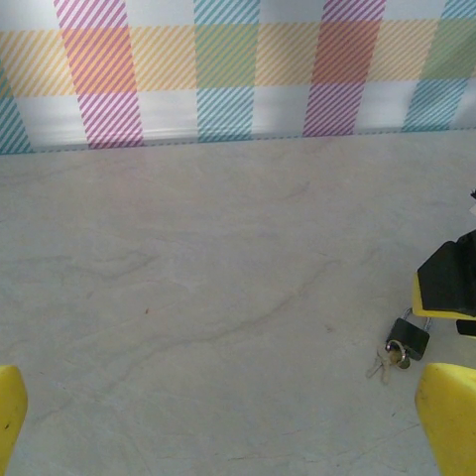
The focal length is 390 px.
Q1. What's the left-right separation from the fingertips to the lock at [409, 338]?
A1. 0.174 m right.

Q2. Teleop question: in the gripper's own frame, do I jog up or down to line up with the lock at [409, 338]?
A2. Down.

